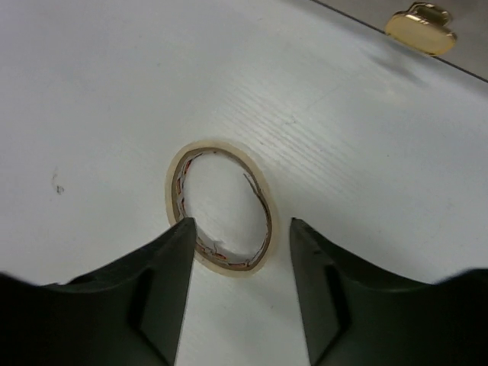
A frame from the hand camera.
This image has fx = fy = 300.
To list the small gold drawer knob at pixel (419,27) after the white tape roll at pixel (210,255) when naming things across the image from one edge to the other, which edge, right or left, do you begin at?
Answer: left
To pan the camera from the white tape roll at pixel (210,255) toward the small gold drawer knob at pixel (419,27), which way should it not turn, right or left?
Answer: left
